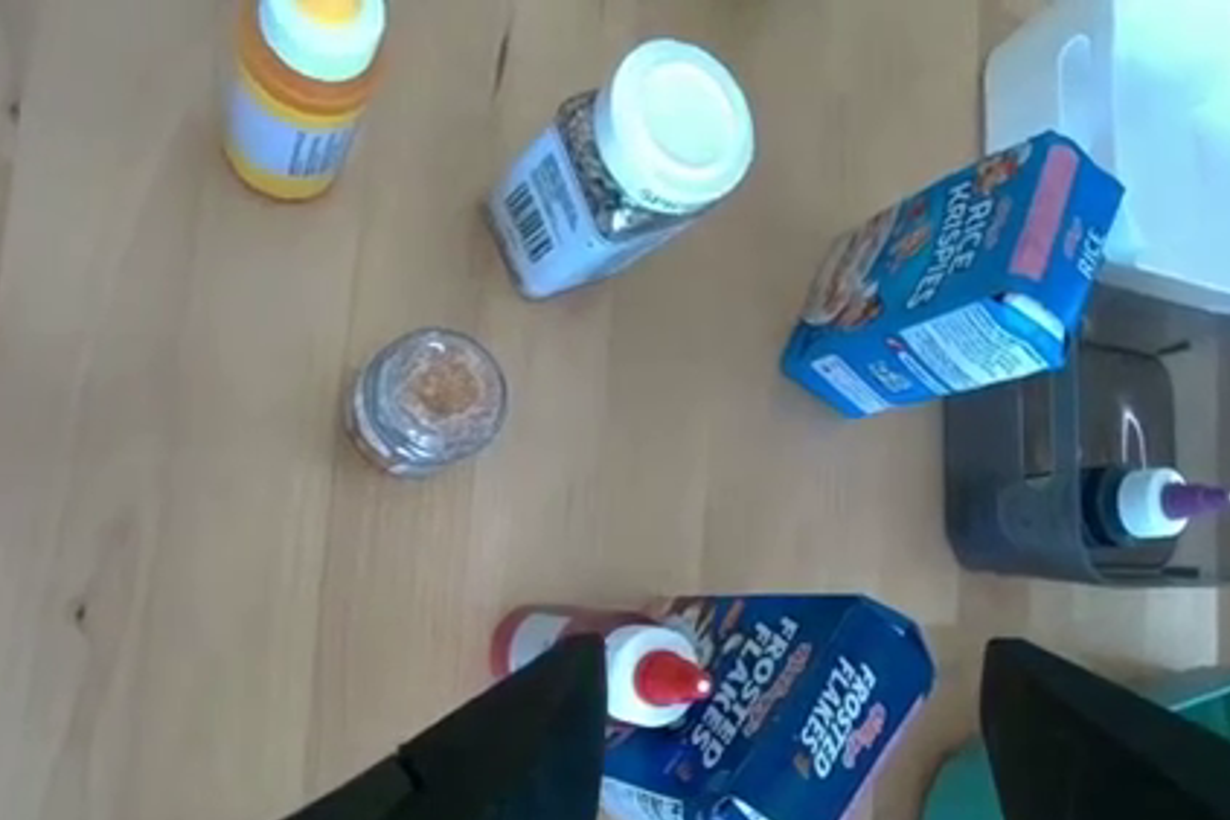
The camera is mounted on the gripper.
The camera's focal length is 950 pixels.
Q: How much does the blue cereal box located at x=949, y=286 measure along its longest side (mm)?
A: 136
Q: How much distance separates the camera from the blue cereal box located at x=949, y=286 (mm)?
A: 325
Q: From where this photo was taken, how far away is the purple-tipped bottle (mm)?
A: 372
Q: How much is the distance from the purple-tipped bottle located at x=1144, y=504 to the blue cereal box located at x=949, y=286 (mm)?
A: 125
